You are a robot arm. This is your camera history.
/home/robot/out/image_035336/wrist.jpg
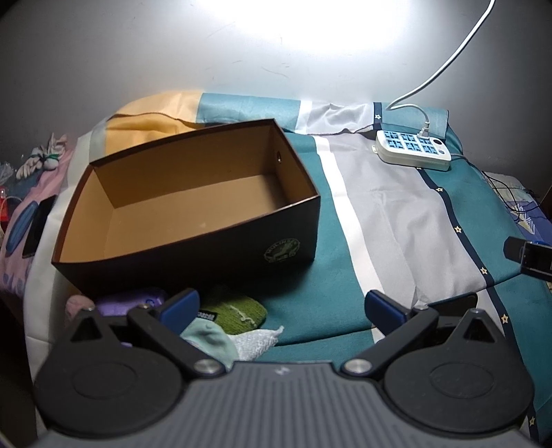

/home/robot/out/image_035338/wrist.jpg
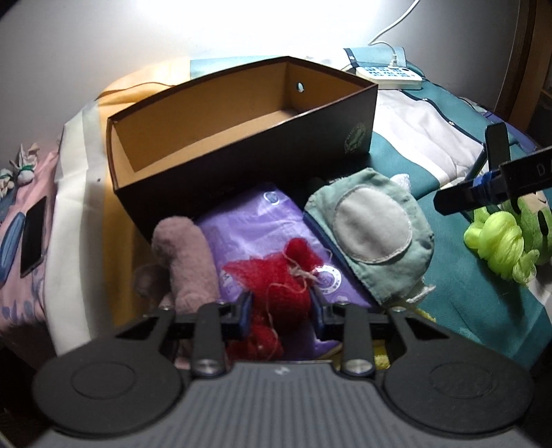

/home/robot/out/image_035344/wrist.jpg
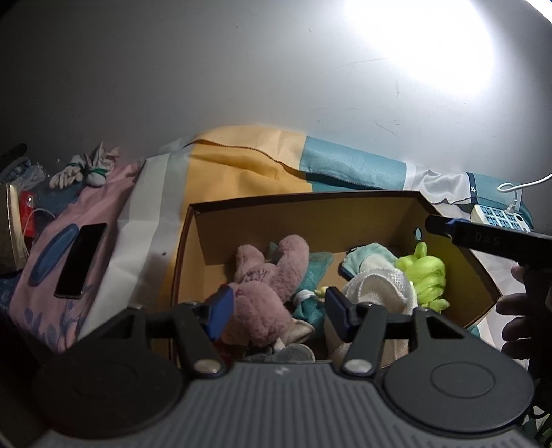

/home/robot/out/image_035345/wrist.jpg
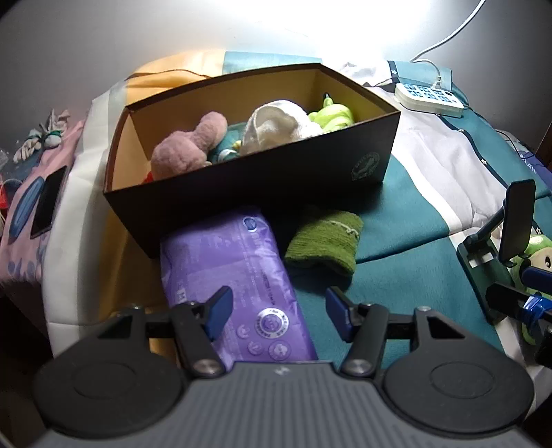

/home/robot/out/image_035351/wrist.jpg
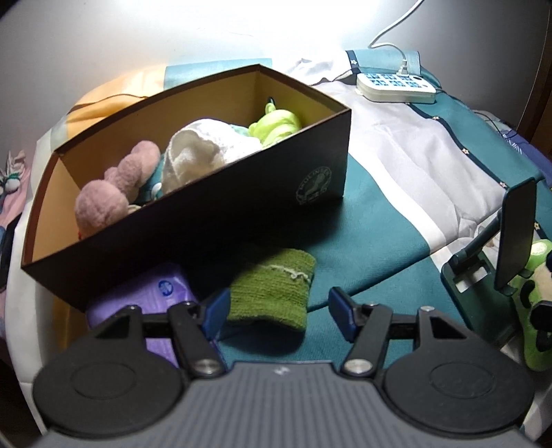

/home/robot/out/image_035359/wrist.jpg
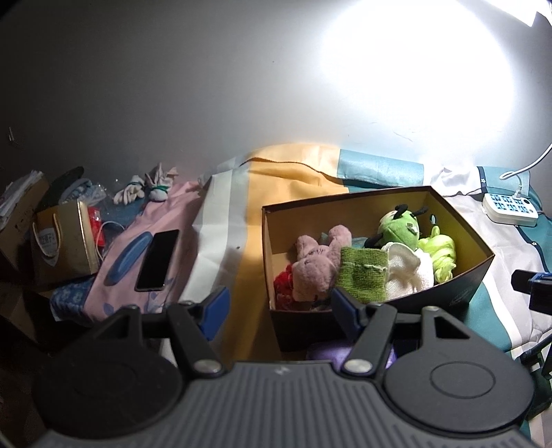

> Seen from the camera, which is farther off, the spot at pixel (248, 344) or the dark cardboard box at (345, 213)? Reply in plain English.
It's the dark cardboard box at (345, 213).
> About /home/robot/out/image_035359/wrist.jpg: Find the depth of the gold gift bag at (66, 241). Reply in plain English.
Its depth is about 0.460 m.
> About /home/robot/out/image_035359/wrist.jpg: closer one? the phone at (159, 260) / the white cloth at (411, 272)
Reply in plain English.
The white cloth is closest.
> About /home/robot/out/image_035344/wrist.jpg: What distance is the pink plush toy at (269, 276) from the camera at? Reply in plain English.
I'd say 0.270 m.
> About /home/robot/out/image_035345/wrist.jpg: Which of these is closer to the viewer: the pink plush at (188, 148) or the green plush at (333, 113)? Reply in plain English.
It looks like the pink plush is nearer.
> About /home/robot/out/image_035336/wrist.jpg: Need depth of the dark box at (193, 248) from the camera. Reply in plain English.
Around 0.232 m.
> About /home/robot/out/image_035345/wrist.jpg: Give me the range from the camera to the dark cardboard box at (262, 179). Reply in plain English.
It's about 0.225 m away.
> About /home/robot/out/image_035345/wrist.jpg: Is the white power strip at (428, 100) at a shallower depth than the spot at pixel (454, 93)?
yes
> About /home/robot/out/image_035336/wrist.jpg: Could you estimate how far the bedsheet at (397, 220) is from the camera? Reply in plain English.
Approximately 0.377 m.
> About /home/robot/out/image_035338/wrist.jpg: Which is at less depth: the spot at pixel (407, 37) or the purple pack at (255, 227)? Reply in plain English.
The purple pack at (255, 227) is closer.
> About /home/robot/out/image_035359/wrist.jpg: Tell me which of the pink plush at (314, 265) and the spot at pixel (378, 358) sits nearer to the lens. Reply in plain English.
That would be the spot at pixel (378, 358).
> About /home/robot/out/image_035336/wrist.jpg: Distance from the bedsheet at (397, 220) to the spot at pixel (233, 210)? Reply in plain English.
The distance is about 0.258 m.
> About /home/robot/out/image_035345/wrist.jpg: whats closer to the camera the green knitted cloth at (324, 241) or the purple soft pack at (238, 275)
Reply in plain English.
It looks like the purple soft pack is nearer.
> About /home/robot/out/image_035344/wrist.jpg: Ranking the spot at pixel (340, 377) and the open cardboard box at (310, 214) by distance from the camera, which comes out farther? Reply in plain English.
The open cardboard box at (310, 214) is further.
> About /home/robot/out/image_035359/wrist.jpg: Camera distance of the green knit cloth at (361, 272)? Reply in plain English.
0.308 m from the camera.
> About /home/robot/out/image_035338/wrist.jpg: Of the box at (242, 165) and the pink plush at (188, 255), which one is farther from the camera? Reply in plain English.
The box, by depth.
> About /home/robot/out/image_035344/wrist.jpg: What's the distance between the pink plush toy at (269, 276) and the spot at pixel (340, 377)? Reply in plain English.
About 0.219 m apart.
